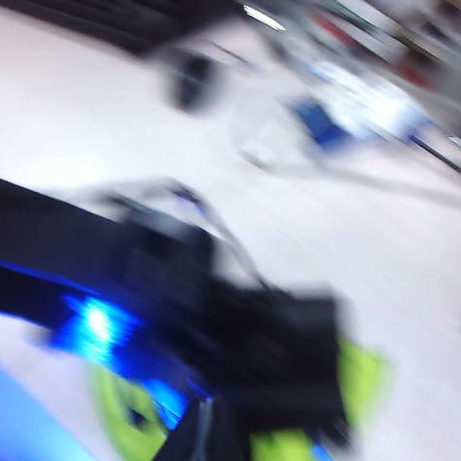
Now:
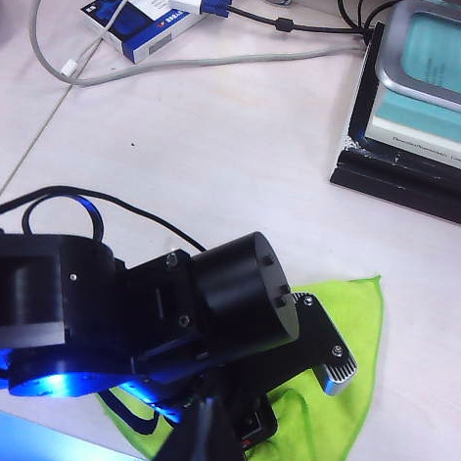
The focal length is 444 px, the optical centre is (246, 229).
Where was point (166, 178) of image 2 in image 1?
[315, 280]
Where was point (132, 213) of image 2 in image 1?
hidden
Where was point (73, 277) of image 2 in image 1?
moved
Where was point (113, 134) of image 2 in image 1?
[278, 222]
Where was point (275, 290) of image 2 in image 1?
moved
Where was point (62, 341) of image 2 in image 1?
moved
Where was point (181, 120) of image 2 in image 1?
[342, 229]
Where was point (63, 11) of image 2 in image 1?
[267, 98]
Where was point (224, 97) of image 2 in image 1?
[388, 220]
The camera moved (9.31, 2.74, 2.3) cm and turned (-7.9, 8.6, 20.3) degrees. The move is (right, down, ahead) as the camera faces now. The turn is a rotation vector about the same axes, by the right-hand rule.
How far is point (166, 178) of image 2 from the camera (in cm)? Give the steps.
Same point in image 1: (315, 280)
Lens distortion: small
Without the rotation = (315, 280) rotated by (7.9, -8.6, -20.3) degrees = (251, 204)
Parallax in x = 251 − 166 = 85 px
Pixels from centre = 251 − 246 = 5 px
Depth = (focal length × move right − pixels from centre × move ahead) / parallax = (444 × 9.31 − 5 × 2.3) / 85 = (4133.64 − 11.5) / 85 = 4122.14 / 85 = 48.5 cm
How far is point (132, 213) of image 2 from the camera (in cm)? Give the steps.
Same point in image 1: hidden, so can't triangulate
Estimated depth ≈ 46.4 cm
